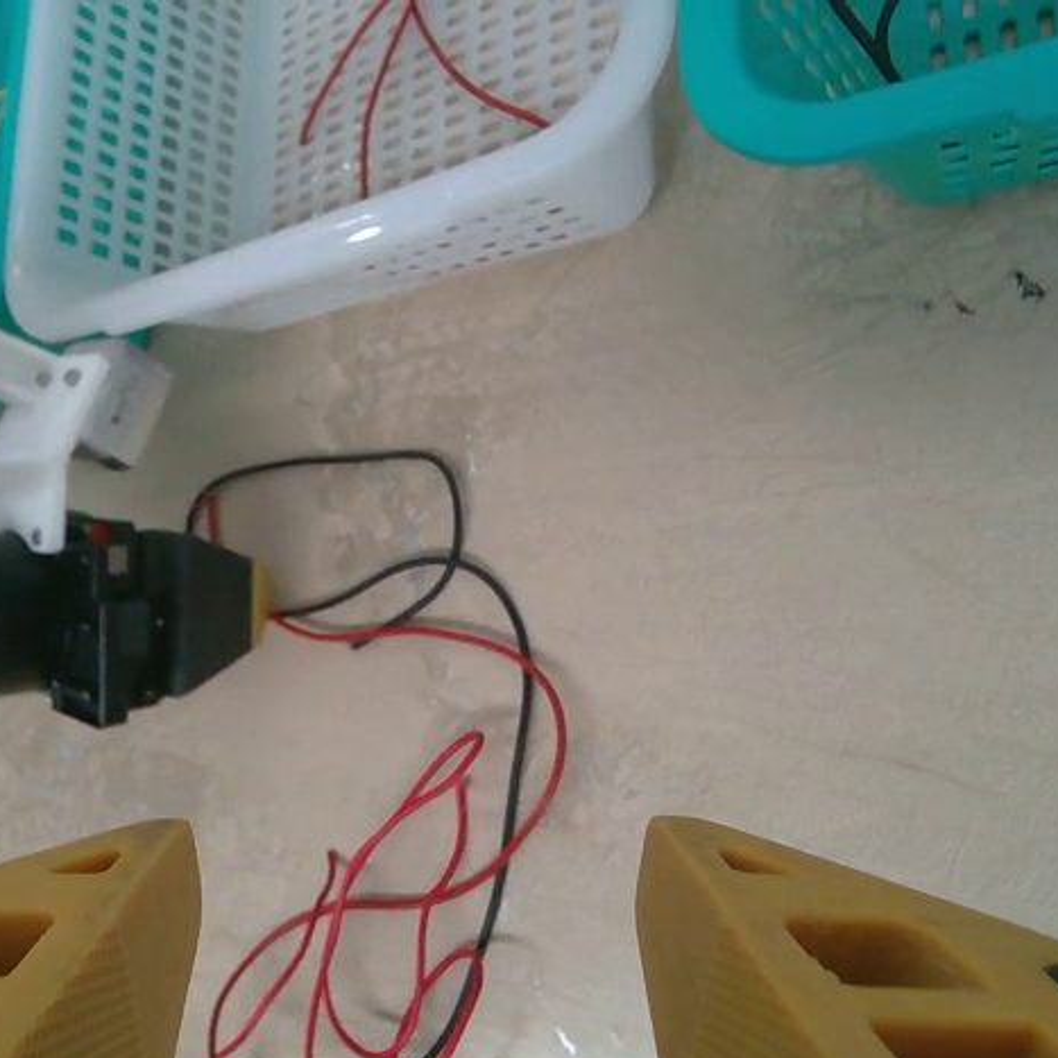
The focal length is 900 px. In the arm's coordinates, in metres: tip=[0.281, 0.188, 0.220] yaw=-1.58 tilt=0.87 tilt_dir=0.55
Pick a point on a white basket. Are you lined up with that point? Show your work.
White basket: at (175, 202)
Where the gripper would land, going straight down: (800, 790)
Gap right in the image ~ -0.229 m
Gap up in the image ~ 0.250 m
Image right, in the arm's axes = (cos(yaw), sin(yaw)) = (cos(-1.58), sin(-1.58)) = (-0.009, -1.000)
Image up, in the arm's axes = (-sin(yaw), cos(yaw)) = (1.000, -0.009)
Move = gap right * image right + gap up * image up = -0.229 * (-0.009, -1.000) + 0.250 * (1.000, -0.009) = (0.252, 0.227) m
Target = tip + move = (0.281, 0.188) + (0.252, 0.227) = (0.533, 0.415) m
Distance to move = sqrt(0.252**2 + 0.227**2) = 0.339 m
Lined up (within 0.02 m)? 0.339 >= 0.02, so no
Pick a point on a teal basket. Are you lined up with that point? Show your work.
Teal basket: at (1020, 91)
Where the gripper would land, going straight down: (800, 790)
Gap right in the image ~ 0.071 m
Gap up in the image ~ 0.133 m
Image right, in the arm's axes = (cos(yaw), sin(yaw)) = (cos(-1.58), sin(-1.58)) = (-0.009, -1.000)
Image up, in the arm's axes = (-sin(yaw), cos(yaw)) = (1.000, -0.009)
Move = gap right * image right + gap up * image up = 0.071 * (-0.009, -1.000) + 0.133 * (1.000, -0.009) = (0.132, -0.072) m
Target = tip + move = (0.281, 0.188) + (0.132, -0.072) = (0.413, 0.116) m
Distance to move = sqrt(0.132**2 + (-0.072)**2) = 0.150 m
Lined up (within 0.02 m)? 0.150 >= 0.02, so no
